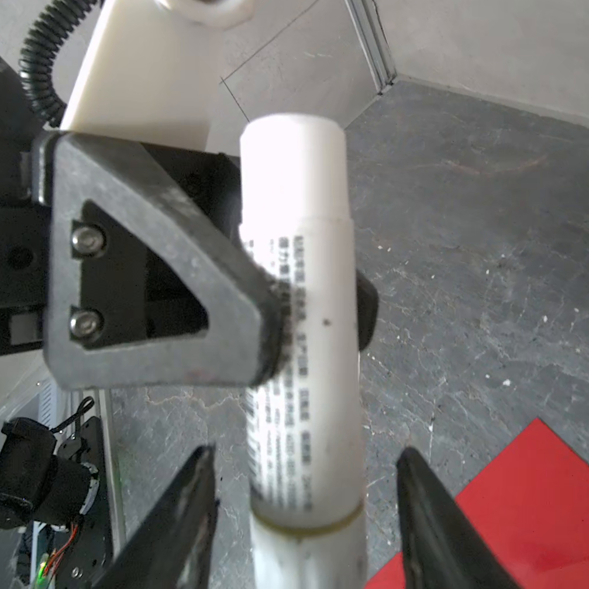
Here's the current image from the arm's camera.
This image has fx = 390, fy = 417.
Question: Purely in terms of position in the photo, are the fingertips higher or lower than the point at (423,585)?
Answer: higher

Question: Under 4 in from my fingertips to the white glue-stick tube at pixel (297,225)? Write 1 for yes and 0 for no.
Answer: 1

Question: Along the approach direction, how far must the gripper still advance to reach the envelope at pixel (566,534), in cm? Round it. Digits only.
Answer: 10

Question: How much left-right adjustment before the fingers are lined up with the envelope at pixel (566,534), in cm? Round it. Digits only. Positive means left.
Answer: -19

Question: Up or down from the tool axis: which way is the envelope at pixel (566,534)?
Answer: down

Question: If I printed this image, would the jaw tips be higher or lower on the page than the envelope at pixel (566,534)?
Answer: higher

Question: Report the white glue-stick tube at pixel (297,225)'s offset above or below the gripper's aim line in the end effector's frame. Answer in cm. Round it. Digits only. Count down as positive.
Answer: -6

